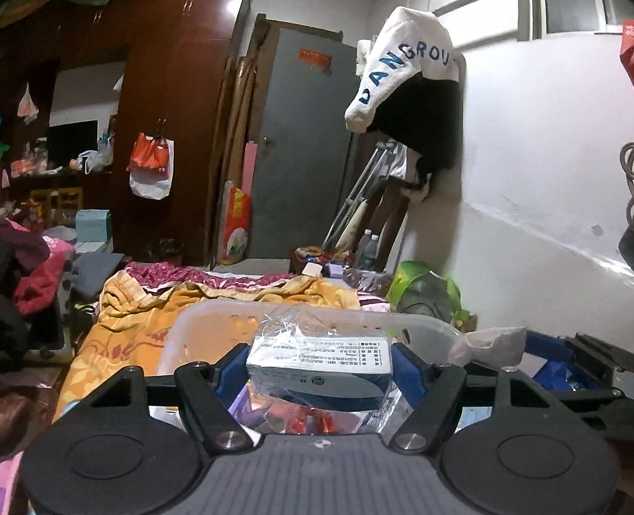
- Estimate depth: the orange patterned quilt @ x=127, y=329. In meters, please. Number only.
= 0.752
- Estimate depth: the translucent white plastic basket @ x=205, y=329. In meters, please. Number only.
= 0.260
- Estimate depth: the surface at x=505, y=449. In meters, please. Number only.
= 0.047
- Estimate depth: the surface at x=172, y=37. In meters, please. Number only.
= 1.543
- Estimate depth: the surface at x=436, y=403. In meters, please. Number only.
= 0.072
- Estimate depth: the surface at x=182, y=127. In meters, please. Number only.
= 1.827
